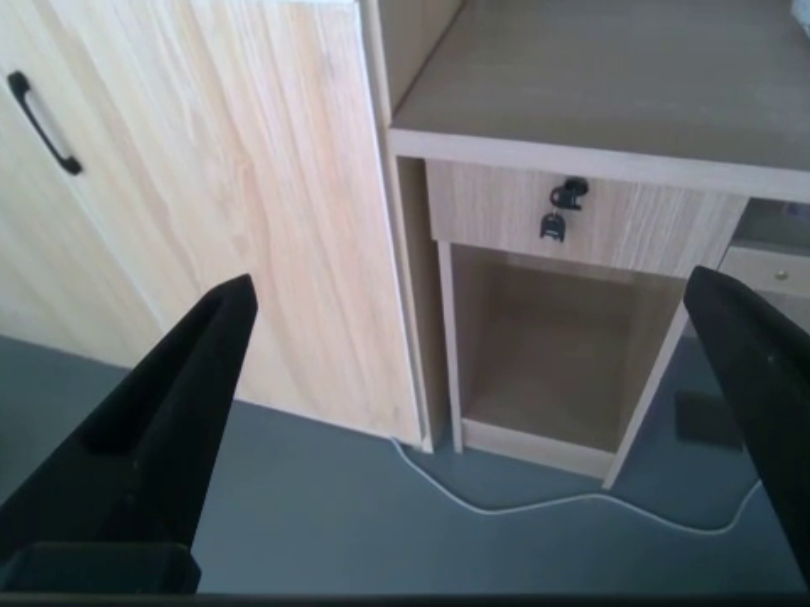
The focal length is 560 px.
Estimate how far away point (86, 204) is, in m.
0.704
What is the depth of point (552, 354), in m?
1.007
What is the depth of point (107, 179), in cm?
65.7
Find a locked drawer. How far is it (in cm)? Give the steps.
Pixel: (643, 228)
Endpoints: (431, 201), (729, 239)
Apparent span = √((729 - 431)² + (239 - 201)²) = 300 px
Physical span ≈ 28.8 cm
Depth = focal length × physical span / apparent span = 560 × 28.8 / 300 = 53.8 cm
